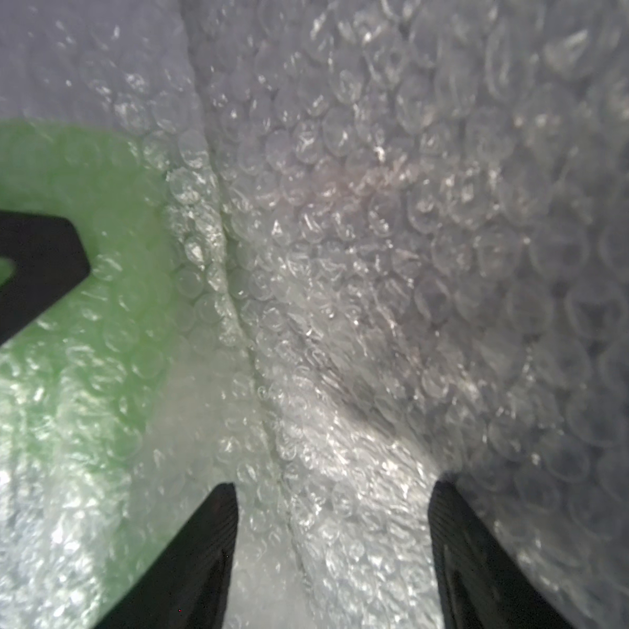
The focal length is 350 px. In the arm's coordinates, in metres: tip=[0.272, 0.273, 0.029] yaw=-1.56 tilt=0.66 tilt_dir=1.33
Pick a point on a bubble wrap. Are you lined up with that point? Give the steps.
Bubble wrap: at (441, 166)
Going straight down, the gripper lands at: (356, 480)
Error right in the image ≈ 0.017 m
Error up in the image ≈ 0.081 m
Image right, in the arm's axes = (cos(yaw), sin(yaw)) = (cos(-1.56), sin(-1.56)) = (0.011, -1.000)
Image up, in the arm's axes = (-sin(yaw), cos(yaw)) = (1.000, 0.011)
Move = error right × image right + error up × image up = 0.017 × (0.011, -1.000) + 0.081 × (1.000, 0.011) = (0.081, -0.016) m
Target = tip + move = (0.272, 0.273) + (0.081, -0.016) = (0.353, 0.257) m
Length of the move = √(0.081² + (-0.016)²) = 0.083 m
Lined up (within 0.02 m)? 0.083 ≥ 0.02, so no
